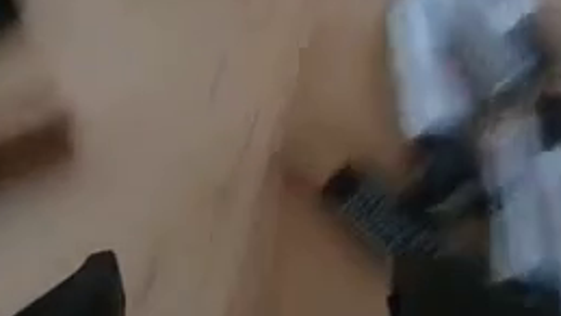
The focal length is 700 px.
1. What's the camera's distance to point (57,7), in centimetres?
15.9 cm
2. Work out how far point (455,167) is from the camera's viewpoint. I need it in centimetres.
13.4 cm
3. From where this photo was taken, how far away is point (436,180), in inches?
5.2 in
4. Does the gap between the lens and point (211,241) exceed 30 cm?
no
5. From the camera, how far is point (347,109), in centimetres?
15.2 cm
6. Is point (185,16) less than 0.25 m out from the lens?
yes
